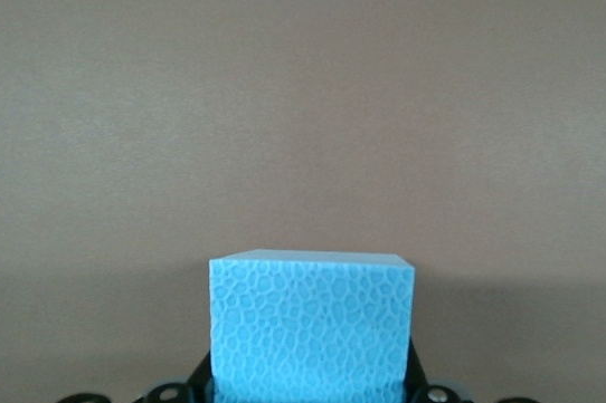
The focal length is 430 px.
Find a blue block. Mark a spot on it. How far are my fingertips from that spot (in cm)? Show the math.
Where the fingertips would meet: at (318, 355), depth ≈ 16.4 cm
Blue block: at (311, 329), depth ≈ 12.2 cm
Forward = object depth − fingertip depth = 12.2 − 16.4 = -4.2 cm
Right of the fingertips ≈ 0.1 cm
Down from the fingertips ≈ -2.2 cm
Distance = √(forward² + right² + down²) = √((-4.2)² + 0.1² + (-2.2)²) = 4.7 cm
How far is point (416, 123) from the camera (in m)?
0.20
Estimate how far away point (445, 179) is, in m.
0.20
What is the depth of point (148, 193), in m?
0.19
